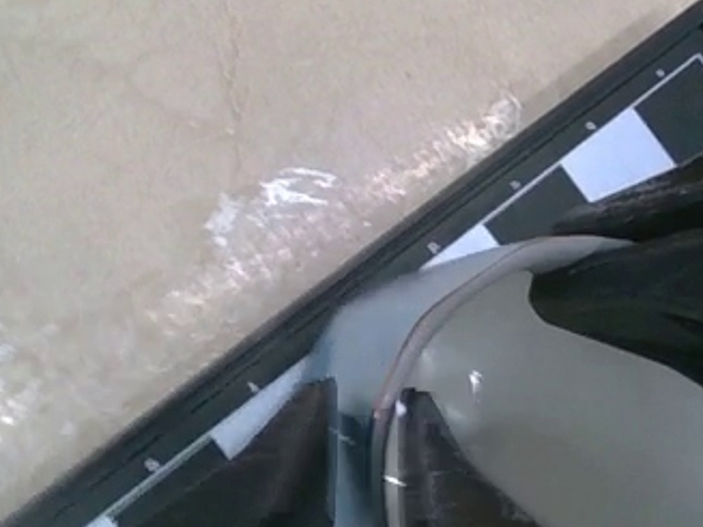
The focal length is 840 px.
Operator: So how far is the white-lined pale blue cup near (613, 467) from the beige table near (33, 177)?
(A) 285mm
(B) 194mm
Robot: (B)
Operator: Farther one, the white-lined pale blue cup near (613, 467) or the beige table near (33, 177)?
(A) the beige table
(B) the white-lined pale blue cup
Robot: (A)
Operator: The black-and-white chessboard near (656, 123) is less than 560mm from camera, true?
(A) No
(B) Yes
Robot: (B)
